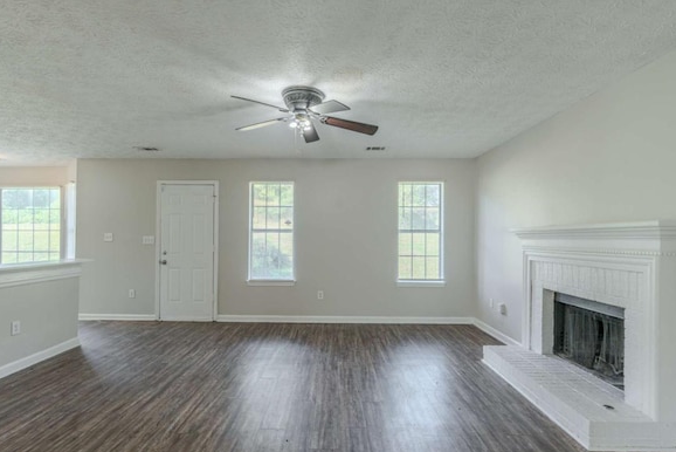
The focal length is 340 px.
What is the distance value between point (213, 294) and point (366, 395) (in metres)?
3.25

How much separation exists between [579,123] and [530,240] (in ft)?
3.85

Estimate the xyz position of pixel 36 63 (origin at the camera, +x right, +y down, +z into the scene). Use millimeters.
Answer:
(-2140, -1149, 2335)

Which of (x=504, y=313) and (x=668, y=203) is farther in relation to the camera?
(x=504, y=313)

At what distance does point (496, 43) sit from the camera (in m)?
2.16

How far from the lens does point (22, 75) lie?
2.51 metres

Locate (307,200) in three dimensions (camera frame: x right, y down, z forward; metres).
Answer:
(-0.49, -0.39, 5.28)

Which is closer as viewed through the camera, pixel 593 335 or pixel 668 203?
pixel 668 203

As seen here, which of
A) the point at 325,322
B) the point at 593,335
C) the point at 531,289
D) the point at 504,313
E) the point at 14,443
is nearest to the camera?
the point at 14,443

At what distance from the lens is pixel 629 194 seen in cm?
261

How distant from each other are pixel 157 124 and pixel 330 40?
251 cm

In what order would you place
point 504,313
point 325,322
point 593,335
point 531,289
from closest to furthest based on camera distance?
1. point 593,335
2. point 531,289
3. point 504,313
4. point 325,322

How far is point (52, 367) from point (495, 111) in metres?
5.04

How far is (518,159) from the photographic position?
13.5 ft

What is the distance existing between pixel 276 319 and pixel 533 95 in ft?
14.0

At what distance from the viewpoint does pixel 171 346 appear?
3.99 m

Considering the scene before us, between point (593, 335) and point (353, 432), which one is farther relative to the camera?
point (593, 335)

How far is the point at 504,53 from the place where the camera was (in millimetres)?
2270

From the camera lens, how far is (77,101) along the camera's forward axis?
3.01m

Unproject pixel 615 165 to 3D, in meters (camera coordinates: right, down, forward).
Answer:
(2.17, -0.47, 2.75)

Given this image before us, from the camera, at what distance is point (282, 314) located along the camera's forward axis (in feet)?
17.1

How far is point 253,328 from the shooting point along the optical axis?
4.87 meters

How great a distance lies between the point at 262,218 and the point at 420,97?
10.5 feet
